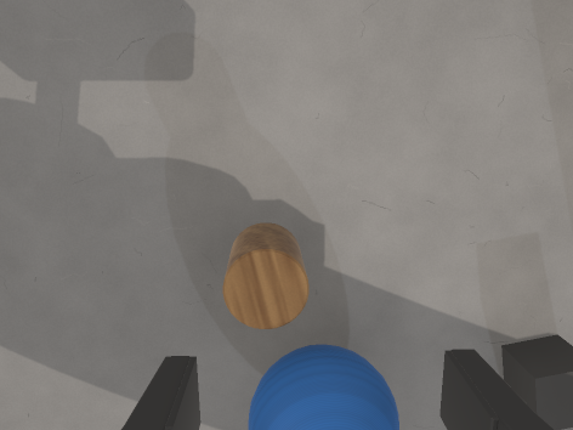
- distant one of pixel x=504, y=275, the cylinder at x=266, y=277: pixel x=504, y=275
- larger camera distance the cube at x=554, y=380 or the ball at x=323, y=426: cube
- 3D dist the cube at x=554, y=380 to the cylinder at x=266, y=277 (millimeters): 145
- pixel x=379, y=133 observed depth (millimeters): 206
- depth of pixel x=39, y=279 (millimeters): 214
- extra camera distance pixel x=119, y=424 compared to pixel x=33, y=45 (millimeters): 42
